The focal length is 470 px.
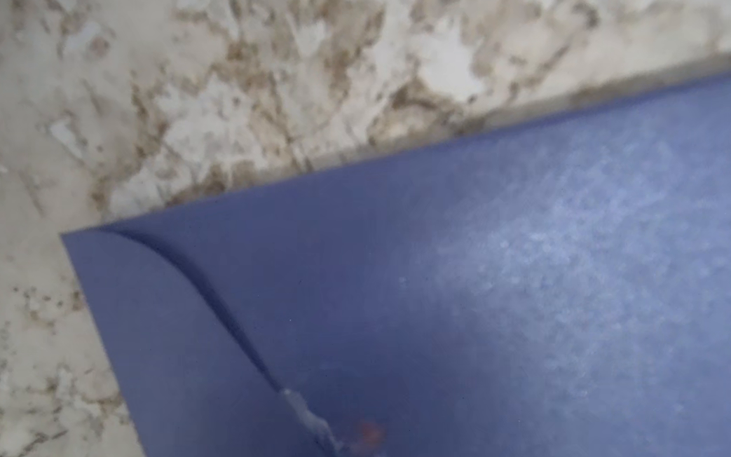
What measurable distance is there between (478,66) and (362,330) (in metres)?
0.04

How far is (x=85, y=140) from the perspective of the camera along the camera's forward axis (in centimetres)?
6.7

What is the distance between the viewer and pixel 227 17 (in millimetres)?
64

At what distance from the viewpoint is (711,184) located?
0.236 ft

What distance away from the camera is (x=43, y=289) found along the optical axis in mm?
72

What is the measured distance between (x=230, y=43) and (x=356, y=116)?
0.02 meters

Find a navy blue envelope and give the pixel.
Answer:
[513,369]

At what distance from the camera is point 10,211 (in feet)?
0.23

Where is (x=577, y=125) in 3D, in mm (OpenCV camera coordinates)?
(26, -12, 68)

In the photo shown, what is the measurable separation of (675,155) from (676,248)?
12 millimetres

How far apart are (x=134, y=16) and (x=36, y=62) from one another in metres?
0.02

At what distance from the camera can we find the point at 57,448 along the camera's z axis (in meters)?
0.08

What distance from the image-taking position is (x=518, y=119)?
6.9 centimetres

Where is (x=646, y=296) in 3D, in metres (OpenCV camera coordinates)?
(0.039, 0.010, 0.076)

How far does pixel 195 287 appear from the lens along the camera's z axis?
0.07 metres
